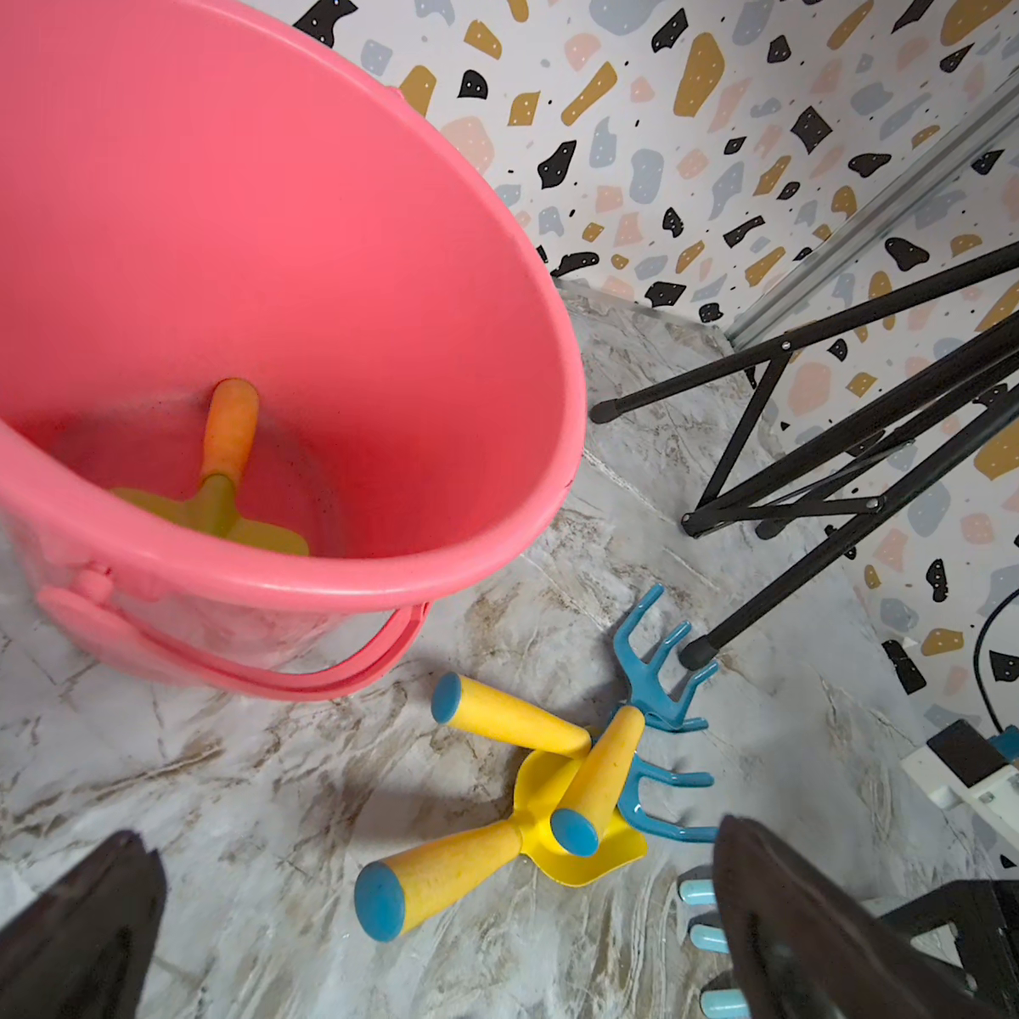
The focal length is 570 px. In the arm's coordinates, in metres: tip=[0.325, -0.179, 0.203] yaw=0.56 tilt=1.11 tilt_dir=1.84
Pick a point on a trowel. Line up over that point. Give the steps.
Trowel: at (229, 441)
Spot straight below the gripper: (213, 892)
Error right in the image: about -0.037 m, after correcting for the viewing angle (in raw pixels, the point is right of the landing spot)
Error up in the image: about 0.168 m
Image right, in the arm's axes = (cos(yaw), sin(yaw)) = (cos(0.56), sin(0.56)) = (0.847, 0.531)
Image up, in the arm's axes = (-sin(yaw), cos(yaw)) = (-0.531, 0.847)
Move = error right * image right + error up * image up = -0.037 * (0.847, 0.531) + 0.168 * (-0.531, 0.847) = (-0.121, 0.123) m
New position = tip + move = (0.325, -0.179) + (-0.121, 0.123) = (0.204, -0.056) m
Distance to move = sqrt((-0.121)^2 + 0.123^2) = 0.173 m
Lined up already (within 0.02 m)? 0.173 >= 0.02, so no
